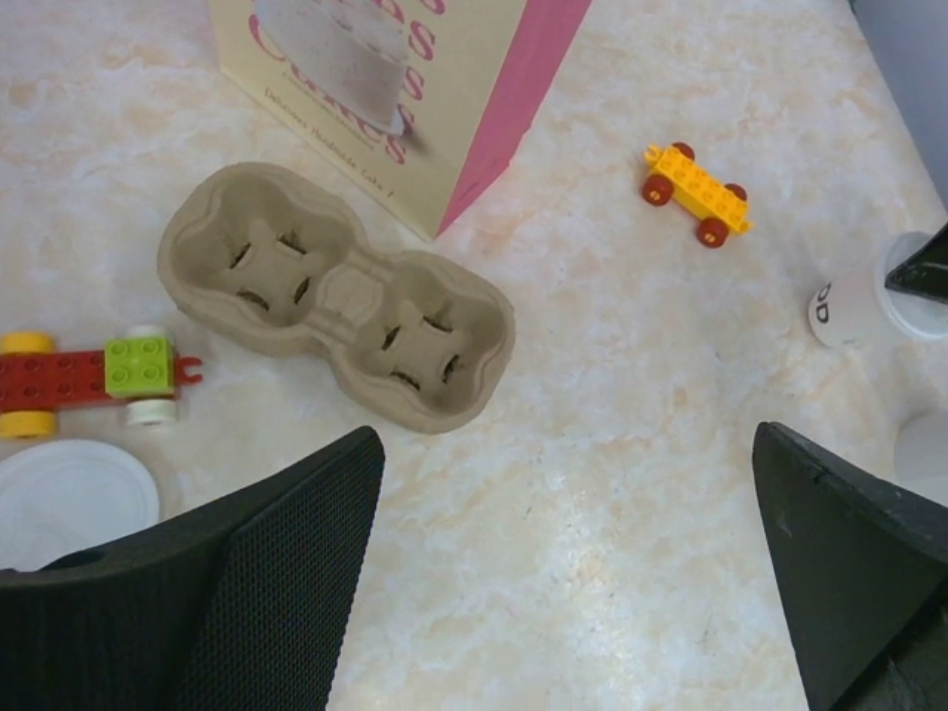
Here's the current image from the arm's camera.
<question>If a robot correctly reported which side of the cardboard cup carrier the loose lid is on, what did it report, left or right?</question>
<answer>left</answer>
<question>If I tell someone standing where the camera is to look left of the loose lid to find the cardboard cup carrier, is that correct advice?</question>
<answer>no</answer>
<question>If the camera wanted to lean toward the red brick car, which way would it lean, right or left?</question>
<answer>left</answer>
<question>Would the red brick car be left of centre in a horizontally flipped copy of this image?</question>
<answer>no</answer>
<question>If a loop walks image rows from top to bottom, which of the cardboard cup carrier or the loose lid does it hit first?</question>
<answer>the cardboard cup carrier</answer>
